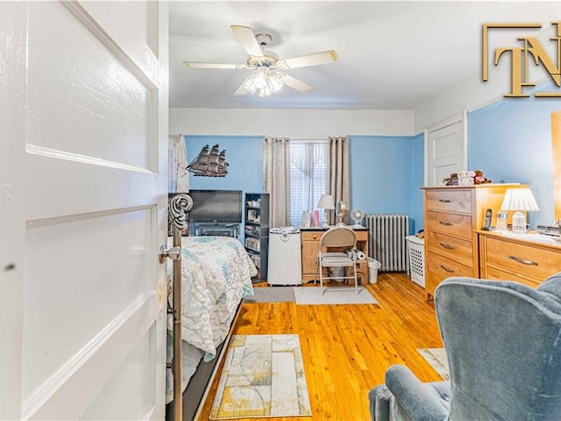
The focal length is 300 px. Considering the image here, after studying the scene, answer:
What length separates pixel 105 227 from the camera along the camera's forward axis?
0.57m

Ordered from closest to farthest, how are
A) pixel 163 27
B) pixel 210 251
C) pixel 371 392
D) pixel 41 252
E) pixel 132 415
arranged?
pixel 41 252 → pixel 132 415 → pixel 163 27 → pixel 371 392 → pixel 210 251

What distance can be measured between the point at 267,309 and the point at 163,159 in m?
2.66

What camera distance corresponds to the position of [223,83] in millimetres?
3575

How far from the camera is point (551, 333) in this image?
0.58 metres

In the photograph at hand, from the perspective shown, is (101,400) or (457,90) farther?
(457,90)

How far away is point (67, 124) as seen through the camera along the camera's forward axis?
1.51 ft

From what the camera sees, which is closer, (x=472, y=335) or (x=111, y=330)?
(x=111, y=330)

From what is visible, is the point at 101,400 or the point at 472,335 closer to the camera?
the point at 101,400

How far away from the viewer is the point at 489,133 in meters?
3.03

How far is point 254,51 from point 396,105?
2910 millimetres

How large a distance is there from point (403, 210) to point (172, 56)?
3.80 metres

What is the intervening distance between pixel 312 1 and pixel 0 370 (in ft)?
7.74

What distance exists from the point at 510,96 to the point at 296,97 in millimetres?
2372

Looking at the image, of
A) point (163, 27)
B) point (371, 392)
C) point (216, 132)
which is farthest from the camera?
point (216, 132)

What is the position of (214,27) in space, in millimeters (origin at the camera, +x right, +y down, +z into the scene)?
(-508, -1420, 2343)

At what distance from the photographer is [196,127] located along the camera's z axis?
4656 mm

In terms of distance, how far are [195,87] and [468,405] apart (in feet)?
12.8

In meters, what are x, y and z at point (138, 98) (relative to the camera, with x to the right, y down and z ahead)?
(-0.33, -0.26, 0.71)

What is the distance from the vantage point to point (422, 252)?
3888 millimetres

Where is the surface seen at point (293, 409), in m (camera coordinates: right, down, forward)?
(0.08, 1.12, 1.69)

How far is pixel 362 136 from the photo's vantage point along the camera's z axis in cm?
469

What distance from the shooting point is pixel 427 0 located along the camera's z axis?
200cm
